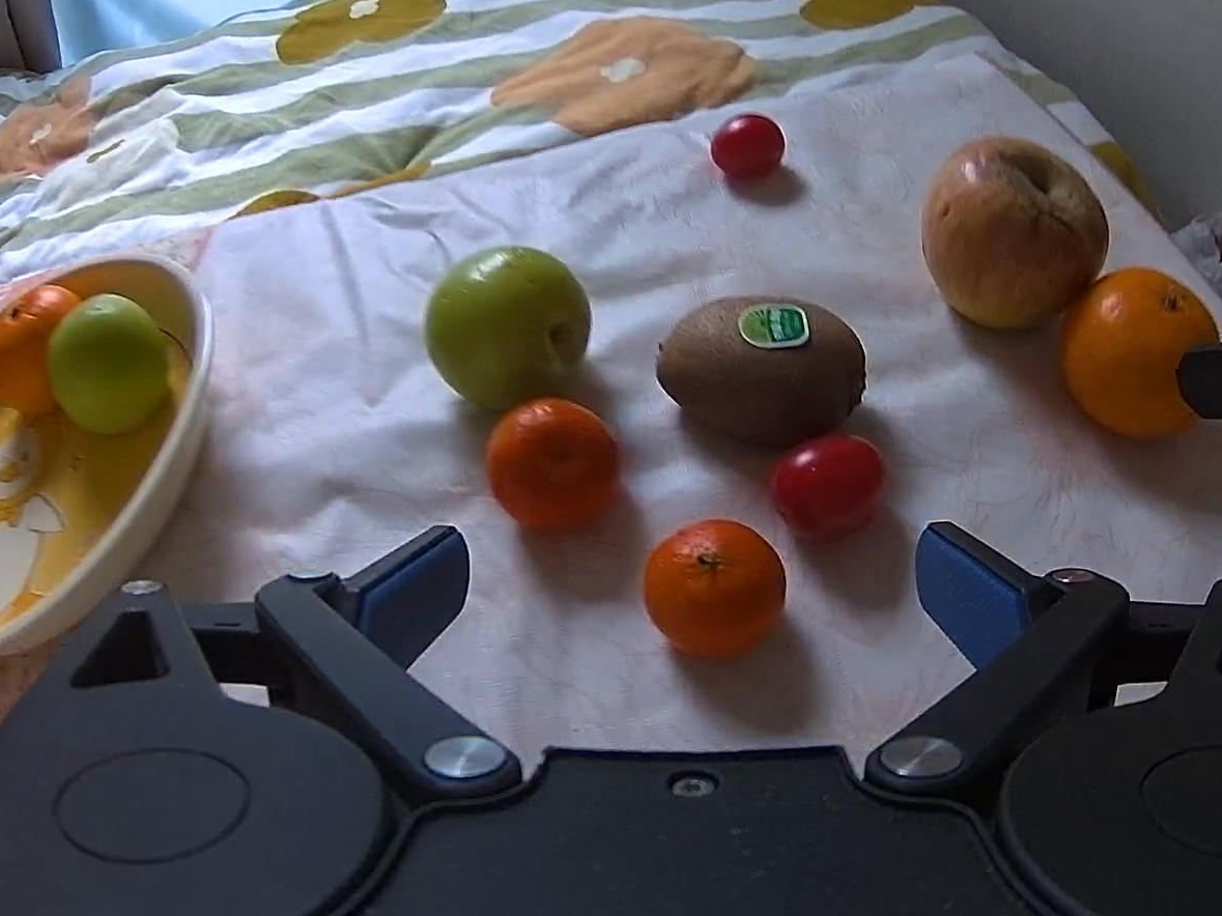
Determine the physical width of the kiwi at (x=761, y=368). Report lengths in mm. Roughly 45 millimetres.
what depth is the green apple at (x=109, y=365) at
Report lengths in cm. Somewhere near 22.3 centimetres.
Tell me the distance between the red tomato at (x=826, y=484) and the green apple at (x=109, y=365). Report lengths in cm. Around 25.2 centimetres, point to point.
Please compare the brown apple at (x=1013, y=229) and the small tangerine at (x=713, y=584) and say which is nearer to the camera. Should be the small tangerine.
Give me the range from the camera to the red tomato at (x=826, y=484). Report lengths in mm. Approximately 210 millimetres.
